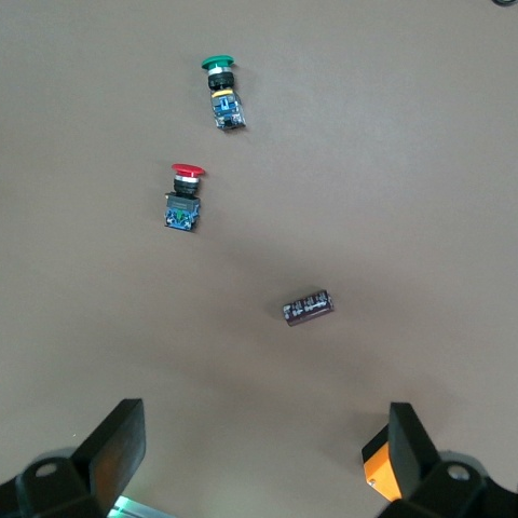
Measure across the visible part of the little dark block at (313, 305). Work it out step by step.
Real span: about 6.2 cm
Edge pixels: (285, 317), (330, 299)
Apparent span = sqrt((330 - 285)^2 + (317 - 299)^2) = 48 px
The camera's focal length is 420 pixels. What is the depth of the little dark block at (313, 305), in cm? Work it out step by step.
Depth = focal length * real span / apparent span = 420 * 6.2 / 48 = 54.2 cm
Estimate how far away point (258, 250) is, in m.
0.55
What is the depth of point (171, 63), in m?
0.50
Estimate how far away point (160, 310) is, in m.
0.57
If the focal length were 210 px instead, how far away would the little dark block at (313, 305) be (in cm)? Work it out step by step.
Depth = focal length * real span / apparent span = 210 * 6.2 / 48 = 27.1 cm
